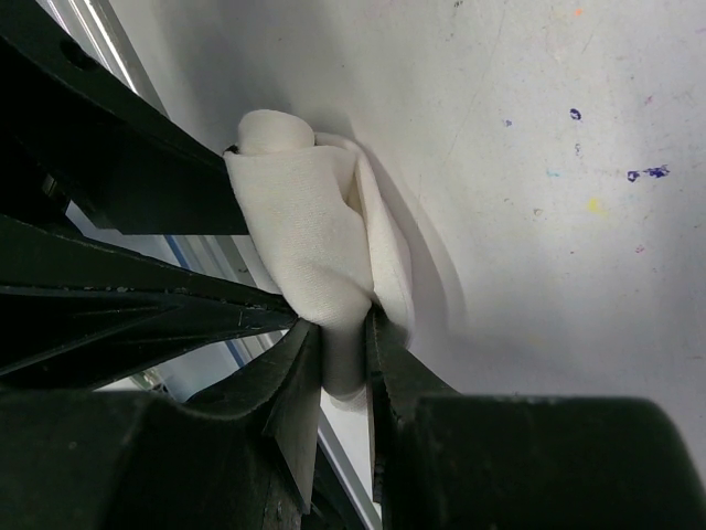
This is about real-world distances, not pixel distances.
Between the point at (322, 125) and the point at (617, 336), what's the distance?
0.094 meters
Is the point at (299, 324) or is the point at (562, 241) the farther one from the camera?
the point at (299, 324)
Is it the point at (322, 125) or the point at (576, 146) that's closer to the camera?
the point at (576, 146)
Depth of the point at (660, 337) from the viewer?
0.088 meters
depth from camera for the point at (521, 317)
0.111 meters
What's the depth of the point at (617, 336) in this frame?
0.094 meters
